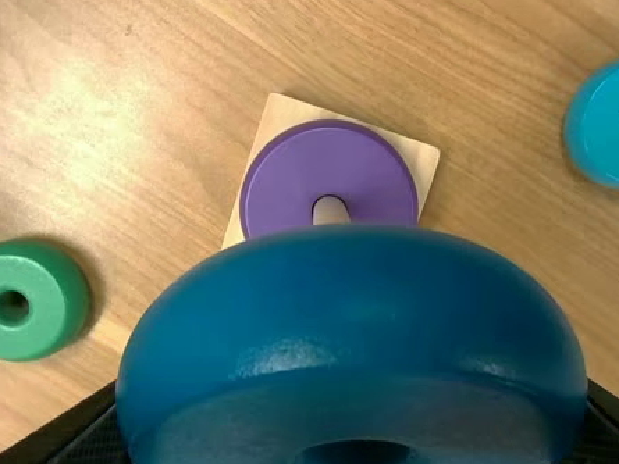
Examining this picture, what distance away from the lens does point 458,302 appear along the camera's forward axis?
0.209ft

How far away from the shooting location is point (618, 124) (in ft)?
0.793

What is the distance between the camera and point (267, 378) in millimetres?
63

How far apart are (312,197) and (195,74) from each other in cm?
8.7

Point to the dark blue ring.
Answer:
(355,356)

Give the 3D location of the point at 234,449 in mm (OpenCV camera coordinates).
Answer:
(-11, 31, 80)

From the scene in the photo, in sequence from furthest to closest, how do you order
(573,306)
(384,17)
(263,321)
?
(573,306)
(384,17)
(263,321)

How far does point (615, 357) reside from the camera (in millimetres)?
287

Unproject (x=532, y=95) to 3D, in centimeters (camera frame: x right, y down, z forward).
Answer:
(11.1, -6.8, 25.8)

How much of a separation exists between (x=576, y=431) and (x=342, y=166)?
0.169 m

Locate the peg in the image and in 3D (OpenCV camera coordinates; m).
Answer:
[330,213], at (0.008, -0.007, 0.208)

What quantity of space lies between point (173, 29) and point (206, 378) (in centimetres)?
22.5

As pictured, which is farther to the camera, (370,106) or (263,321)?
(370,106)

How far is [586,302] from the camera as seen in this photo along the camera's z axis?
0.280m

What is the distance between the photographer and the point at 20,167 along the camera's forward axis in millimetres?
267

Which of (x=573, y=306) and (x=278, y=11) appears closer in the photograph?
(x=278, y=11)

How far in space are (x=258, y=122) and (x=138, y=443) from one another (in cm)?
20.4

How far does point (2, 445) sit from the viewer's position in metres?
0.296

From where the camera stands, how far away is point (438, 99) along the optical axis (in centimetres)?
25.9
